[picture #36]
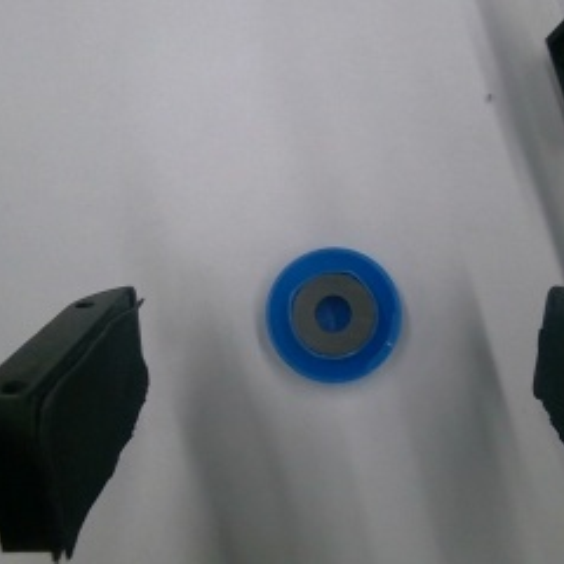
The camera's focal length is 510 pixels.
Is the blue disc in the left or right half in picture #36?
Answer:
right
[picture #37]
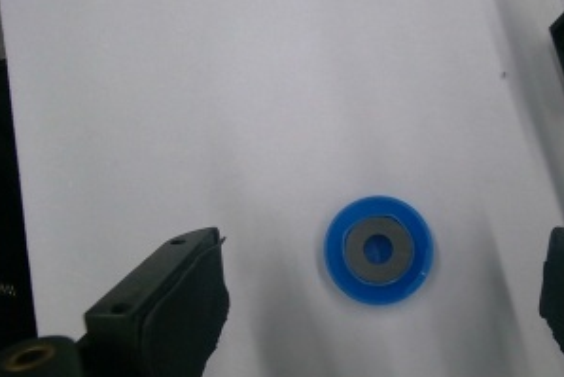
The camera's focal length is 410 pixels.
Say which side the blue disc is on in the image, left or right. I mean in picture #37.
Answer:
right
